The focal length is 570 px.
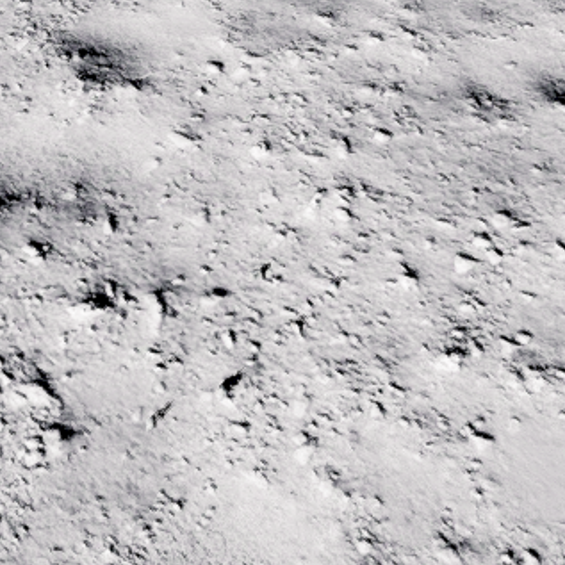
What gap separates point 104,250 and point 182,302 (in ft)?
1.37

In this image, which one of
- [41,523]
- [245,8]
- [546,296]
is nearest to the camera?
[41,523]

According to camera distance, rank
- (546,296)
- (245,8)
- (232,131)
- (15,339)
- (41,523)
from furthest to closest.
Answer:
(245,8) → (232,131) → (546,296) → (15,339) → (41,523)

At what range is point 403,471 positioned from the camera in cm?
177

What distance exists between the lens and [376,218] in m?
2.36

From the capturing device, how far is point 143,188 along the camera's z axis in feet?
8.07

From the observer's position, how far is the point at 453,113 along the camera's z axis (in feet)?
8.98

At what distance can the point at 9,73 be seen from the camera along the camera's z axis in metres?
2.94

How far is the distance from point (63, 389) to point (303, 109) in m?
1.68

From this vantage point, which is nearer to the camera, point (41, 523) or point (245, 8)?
point (41, 523)

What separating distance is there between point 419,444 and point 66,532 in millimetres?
1130

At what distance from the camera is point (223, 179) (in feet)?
8.17

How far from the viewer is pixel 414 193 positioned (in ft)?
8.01

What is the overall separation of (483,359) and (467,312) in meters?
0.19

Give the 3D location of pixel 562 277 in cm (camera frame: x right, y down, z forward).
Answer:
(103, -1, 220)

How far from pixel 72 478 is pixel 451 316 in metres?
1.41

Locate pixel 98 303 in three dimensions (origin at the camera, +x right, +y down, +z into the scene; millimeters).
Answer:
(-692, 86, 2102)

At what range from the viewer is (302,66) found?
2.95m

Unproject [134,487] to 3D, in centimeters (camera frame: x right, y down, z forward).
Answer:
(-47, 65, 172)

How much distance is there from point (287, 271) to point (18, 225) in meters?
1.14

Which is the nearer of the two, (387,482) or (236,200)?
(387,482)

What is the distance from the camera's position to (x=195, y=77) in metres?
2.91
